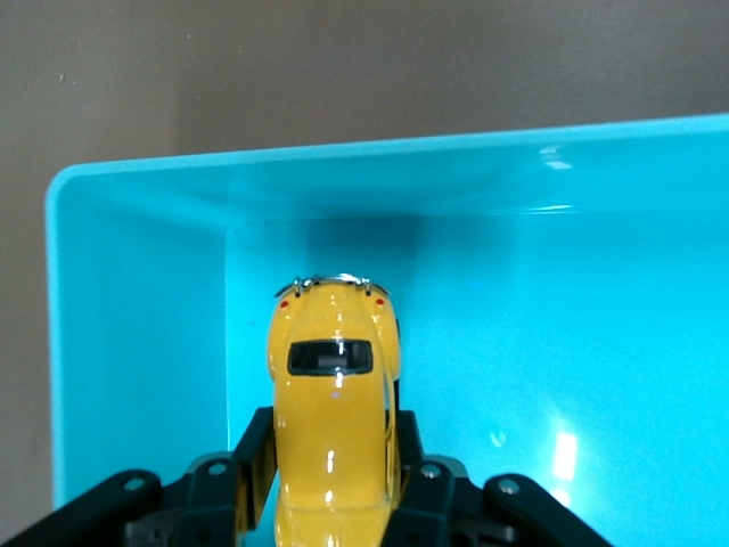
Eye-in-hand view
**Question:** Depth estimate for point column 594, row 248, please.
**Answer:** Close to 20.6 cm.

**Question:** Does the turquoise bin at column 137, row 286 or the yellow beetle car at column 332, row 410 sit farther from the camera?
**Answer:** The turquoise bin sits farther back.

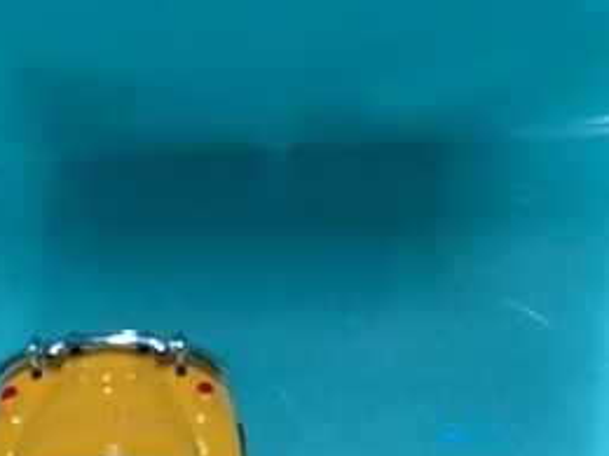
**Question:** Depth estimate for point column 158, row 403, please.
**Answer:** Close to 14.5 cm.

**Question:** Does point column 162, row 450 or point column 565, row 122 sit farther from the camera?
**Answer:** Point column 565, row 122 sits farther back.

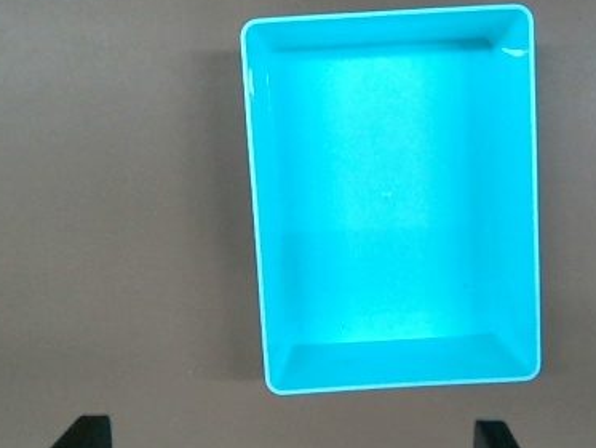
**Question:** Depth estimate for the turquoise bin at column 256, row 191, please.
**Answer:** Close to 50.6 cm.

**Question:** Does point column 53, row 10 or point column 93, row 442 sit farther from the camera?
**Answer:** Point column 53, row 10 sits farther back.

